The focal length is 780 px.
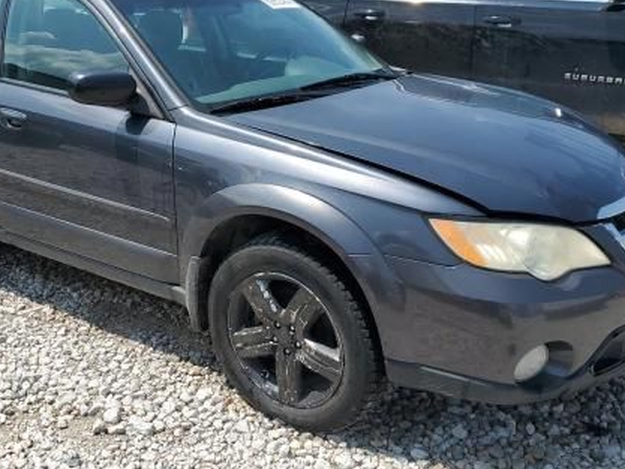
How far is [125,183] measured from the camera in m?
3.17

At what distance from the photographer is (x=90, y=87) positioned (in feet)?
9.63

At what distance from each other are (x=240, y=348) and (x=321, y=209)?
0.72 metres

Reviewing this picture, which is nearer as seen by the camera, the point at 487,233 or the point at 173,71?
the point at 487,233

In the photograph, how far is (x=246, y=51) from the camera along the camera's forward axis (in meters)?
3.50

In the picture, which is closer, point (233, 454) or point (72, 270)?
point (233, 454)

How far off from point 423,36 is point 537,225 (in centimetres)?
391

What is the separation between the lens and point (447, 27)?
603 centimetres

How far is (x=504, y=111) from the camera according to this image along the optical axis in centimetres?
332

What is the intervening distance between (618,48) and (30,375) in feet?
14.3

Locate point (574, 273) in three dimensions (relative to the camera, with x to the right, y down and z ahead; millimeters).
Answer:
(834, 124, 2539)

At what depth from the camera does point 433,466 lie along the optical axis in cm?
283

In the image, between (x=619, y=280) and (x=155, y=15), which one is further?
(x=155, y=15)

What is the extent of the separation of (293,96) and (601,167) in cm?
124

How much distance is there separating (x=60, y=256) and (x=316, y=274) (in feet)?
4.93

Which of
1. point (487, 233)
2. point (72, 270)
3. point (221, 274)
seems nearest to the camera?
point (487, 233)

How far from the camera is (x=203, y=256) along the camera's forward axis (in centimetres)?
303

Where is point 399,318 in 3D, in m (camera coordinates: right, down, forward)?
(0.28, 0.28, 2.58)

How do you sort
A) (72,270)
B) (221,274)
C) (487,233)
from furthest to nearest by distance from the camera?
(72,270) → (221,274) → (487,233)

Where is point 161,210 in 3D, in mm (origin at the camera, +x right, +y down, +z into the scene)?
(-607, -96, 3105)

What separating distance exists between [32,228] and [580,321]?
245 centimetres

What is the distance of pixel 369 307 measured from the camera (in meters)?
2.68

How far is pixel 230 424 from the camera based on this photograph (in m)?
3.05
